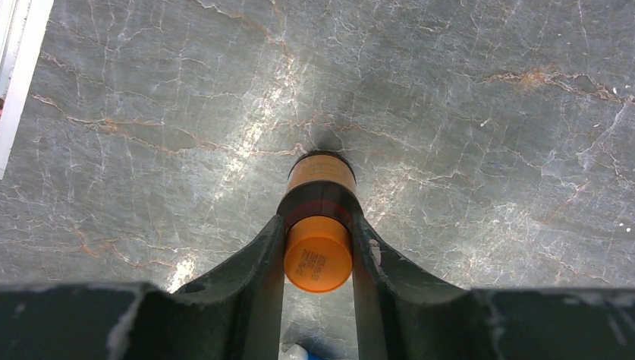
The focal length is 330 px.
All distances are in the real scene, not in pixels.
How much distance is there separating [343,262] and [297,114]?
137mm

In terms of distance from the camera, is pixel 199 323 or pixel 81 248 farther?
pixel 81 248

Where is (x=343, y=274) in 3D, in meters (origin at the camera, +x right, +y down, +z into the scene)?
(0.007, 0.024, 0.082)

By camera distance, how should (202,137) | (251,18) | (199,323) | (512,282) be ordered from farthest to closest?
(512,282) > (202,137) > (251,18) > (199,323)

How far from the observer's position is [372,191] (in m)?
0.224

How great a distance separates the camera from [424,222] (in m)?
0.230

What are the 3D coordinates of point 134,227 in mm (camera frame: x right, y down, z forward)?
(-133, 35, 239)

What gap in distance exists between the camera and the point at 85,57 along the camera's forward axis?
0.202 m

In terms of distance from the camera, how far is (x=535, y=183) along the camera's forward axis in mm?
218

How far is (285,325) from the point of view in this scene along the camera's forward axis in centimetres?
4.6

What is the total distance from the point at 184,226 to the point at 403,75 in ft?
0.596

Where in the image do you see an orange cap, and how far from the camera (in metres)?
[319,254], 0.125 metres

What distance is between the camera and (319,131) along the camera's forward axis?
0.212 metres

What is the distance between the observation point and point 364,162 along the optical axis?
218mm

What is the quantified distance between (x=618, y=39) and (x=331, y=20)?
16.9cm

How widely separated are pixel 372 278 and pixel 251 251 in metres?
0.038

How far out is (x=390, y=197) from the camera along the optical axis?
22.5 cm

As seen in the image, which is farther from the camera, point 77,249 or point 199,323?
point 77,249
